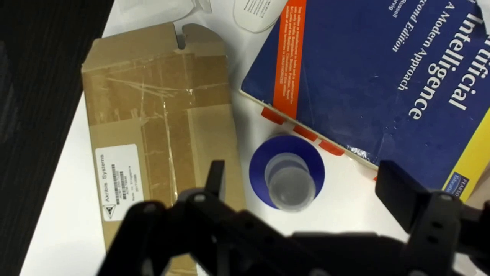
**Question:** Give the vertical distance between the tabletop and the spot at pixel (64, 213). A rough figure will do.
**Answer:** Its height is 0.00 metres.

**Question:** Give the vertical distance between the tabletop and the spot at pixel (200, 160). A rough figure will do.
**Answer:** Its height is 0.06 metres.

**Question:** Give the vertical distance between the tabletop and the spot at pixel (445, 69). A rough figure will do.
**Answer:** Its height is 0.04 metres.

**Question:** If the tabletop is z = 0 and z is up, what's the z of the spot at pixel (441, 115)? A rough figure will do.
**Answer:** Its height is 0.04 metres.

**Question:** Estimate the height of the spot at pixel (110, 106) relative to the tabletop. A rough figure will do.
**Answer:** Its height is 0.05 metres.

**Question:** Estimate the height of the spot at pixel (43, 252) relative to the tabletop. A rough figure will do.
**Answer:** Its height is 0.00 metres.

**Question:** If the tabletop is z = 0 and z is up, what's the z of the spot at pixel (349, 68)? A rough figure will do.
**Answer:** It's 0.04 metres up.

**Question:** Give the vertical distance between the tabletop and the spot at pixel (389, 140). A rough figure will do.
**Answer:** Its height is 0.04 metres.

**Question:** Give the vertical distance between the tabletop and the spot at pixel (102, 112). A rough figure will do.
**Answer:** Its height is 0.05 metres.

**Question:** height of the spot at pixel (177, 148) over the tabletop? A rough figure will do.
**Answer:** It's 0.06 metres up.

